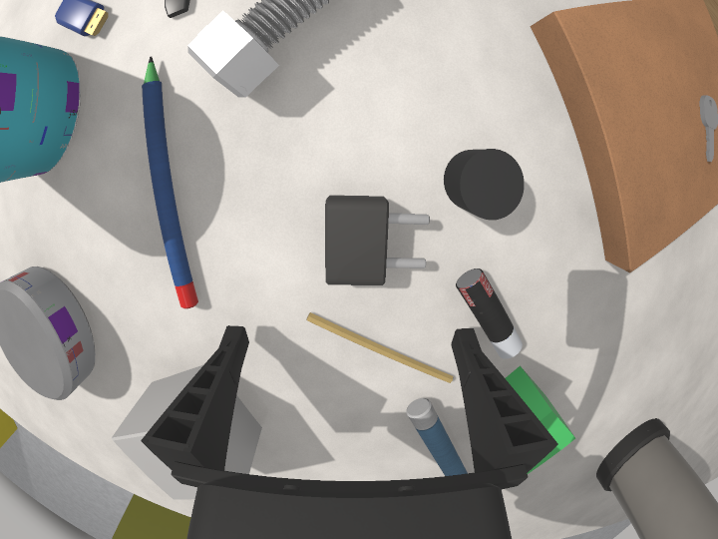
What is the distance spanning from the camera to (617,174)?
0.367 feet

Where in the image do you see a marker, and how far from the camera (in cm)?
(435, 436), 16.7 cm

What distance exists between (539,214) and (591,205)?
3.5 centimetres

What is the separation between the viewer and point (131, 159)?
12.7cm

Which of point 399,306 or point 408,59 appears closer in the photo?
point 408,59

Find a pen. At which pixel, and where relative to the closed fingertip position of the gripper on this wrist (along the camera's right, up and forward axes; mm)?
(166,188), offset (-81, 67, -21)

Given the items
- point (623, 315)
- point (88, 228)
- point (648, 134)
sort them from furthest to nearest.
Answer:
point (623, 315) → point (88, 228) → point (648, 134)

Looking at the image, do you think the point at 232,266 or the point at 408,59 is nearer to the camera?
the point at 408,59

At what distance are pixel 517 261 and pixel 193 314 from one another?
16.5 centimetres

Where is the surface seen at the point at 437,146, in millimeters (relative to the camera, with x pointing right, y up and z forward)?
(33, 52, 131)

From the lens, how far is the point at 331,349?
6.37 inches

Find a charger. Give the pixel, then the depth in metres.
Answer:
(363, 240), 0.127 metres

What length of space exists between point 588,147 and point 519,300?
0.086 m

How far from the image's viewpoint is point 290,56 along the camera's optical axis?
0.116 m

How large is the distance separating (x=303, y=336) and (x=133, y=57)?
0.547 feet

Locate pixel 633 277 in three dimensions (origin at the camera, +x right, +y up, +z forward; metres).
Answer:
(0.171, -0.005, 0.154)

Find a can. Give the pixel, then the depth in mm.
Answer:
(45,332), 119 mm

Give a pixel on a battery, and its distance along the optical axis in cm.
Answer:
[489,312], 14.2 cm

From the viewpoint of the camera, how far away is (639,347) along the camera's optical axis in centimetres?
17.3

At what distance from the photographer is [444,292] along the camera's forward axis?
153 millimetres

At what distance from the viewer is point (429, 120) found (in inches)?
5.01

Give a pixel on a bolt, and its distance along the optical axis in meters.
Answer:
[240, 50], 0.089 meters

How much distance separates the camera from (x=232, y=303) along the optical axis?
0.152 metres
